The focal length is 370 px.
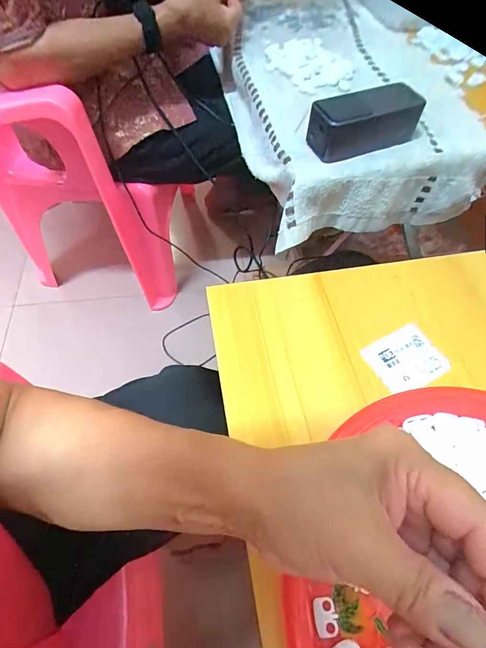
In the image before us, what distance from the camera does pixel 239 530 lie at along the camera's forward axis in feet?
0.592

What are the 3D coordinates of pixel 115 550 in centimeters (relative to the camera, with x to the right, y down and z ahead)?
(-11.5, 20.5, 33.3)

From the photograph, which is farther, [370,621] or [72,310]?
[72,310]

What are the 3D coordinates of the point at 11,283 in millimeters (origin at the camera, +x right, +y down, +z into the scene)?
(-884, -155, 1401)

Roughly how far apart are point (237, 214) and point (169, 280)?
259 mm

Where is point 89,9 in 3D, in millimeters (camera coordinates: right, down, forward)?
(-210, -429, 501)

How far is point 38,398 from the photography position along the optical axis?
0.257m

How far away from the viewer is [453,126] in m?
0.455

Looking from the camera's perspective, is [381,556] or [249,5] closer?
[381,556]

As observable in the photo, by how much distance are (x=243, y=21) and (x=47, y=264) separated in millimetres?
744

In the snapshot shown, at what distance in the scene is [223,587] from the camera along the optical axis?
584mm

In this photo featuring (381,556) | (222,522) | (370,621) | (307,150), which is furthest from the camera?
(307,150)

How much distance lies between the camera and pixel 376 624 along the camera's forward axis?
0.211 metres

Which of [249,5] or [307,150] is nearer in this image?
[307,150]

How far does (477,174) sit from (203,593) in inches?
28.05

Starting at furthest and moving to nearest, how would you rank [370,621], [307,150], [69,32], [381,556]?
1. [69,32]
2. [307,150]
3. [370,621]
4. [381,556]

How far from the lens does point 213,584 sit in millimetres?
585

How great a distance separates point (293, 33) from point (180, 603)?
889 millimetres

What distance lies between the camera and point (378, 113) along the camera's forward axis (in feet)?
1.317

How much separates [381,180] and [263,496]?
393 mm

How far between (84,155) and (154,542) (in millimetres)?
563

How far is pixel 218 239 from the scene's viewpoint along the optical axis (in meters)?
1.051

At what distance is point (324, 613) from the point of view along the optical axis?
0.214 m
